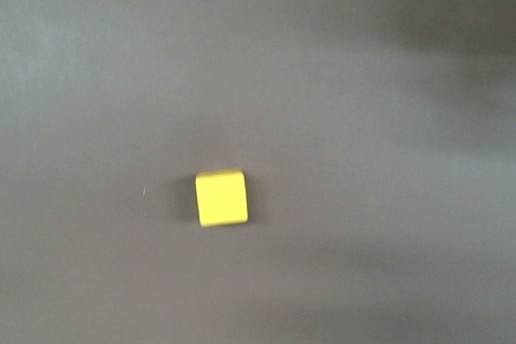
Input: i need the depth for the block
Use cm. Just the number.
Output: 48.7
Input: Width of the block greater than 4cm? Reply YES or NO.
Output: YES.
